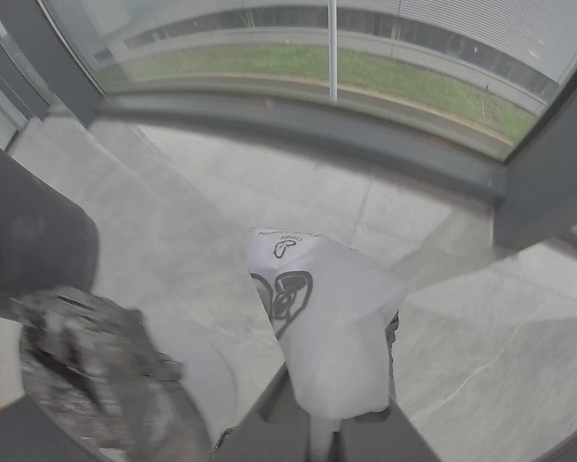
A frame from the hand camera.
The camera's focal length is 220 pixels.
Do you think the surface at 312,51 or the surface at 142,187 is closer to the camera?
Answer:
Should be the surface at 312,51.
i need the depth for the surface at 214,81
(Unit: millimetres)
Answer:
It's about 458 millimetres away.
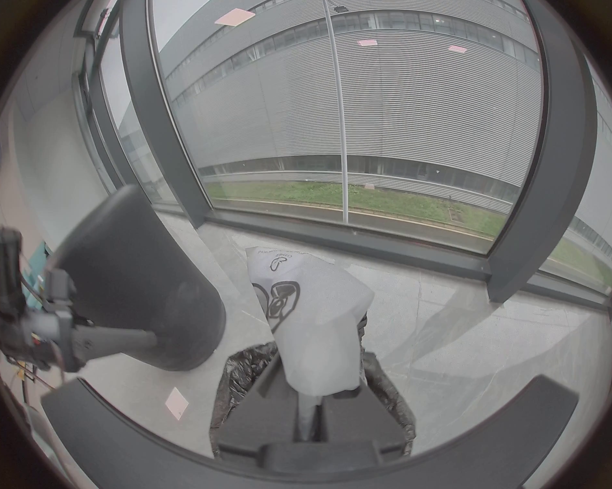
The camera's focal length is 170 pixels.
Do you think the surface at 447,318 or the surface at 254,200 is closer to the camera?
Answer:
Should be the surface at 447,318.
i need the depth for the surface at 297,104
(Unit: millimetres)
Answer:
It's about 410 millimetres away.
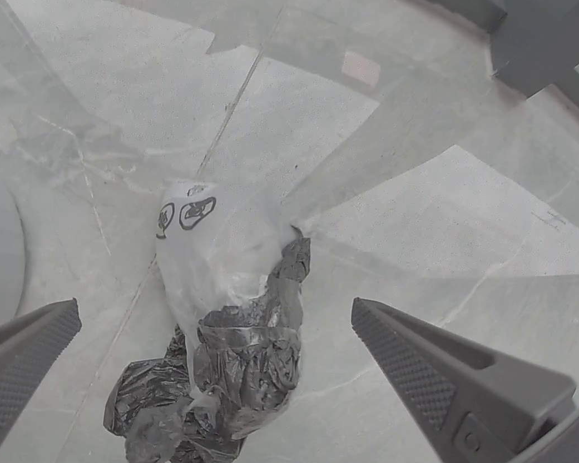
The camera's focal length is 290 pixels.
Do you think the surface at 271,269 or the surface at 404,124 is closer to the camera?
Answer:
Should be the surface at 271,269.
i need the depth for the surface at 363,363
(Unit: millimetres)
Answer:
It's about 223 millimetres away.
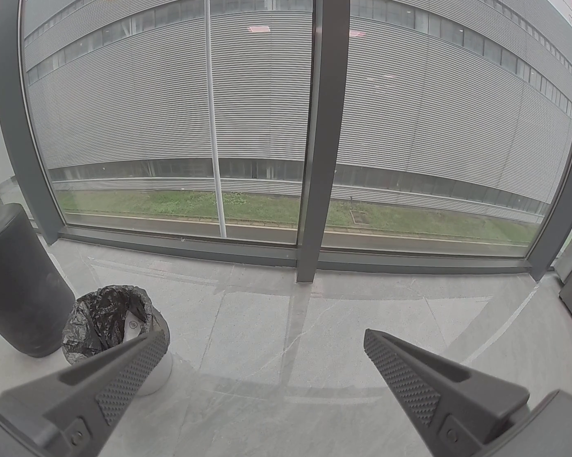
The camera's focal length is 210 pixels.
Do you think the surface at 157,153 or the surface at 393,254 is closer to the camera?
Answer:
Should be the surface at 157,153.
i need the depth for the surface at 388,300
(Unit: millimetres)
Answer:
It's about 742 millimetres away.
